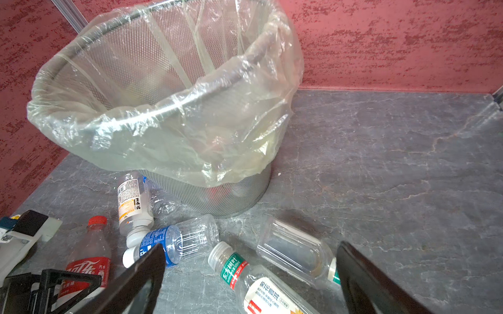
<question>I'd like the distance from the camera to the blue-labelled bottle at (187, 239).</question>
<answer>The blue-labelled bottle at (187, 239) sits about 12 inches away.</answer>
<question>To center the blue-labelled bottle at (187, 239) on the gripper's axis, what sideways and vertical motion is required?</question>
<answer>In the gripper frame, pointing the fingers straight at the blue-labelled bottle at (187, 239) calls for a shift of 4 inches left and 6 inches down.</answer>
